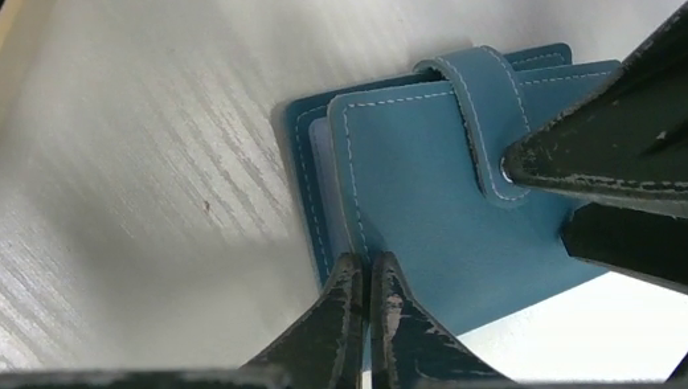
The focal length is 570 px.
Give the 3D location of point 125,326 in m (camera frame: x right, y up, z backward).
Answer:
(-0.053, -0.032, -0.141)

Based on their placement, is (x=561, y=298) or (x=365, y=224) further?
(x=561, y=298)

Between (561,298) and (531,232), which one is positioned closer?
(531,232)

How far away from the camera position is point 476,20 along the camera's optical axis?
0.177 metres

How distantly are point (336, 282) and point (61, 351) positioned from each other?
6.8cm

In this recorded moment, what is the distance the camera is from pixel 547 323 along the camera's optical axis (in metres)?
0.197

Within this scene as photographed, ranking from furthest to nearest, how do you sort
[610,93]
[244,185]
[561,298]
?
[561,298] > [244,185] > [610,93]

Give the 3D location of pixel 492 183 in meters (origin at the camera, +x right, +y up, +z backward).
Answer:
(0.040, 0.003, -0.151)

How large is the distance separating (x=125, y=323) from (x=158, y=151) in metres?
0.042

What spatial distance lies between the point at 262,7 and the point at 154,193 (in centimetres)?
5.5

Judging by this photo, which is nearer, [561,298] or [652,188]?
[652,188]

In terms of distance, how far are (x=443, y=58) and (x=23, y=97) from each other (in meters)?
0.101

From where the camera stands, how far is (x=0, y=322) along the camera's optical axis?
13.1cm

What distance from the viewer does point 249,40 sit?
5.87 inches

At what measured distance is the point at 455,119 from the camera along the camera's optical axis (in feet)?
0.493

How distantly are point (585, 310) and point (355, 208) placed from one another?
0.374 feet

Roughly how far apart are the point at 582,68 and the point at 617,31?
4.6 centimetres

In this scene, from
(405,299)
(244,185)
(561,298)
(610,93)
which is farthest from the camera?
(561,298)

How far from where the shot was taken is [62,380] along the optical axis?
0.035 m

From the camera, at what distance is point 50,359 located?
135 millimetres

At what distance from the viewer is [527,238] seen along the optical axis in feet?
0.538

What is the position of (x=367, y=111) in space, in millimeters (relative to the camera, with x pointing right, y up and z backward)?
(6, 20, -140)

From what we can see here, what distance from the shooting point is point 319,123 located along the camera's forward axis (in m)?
0.148
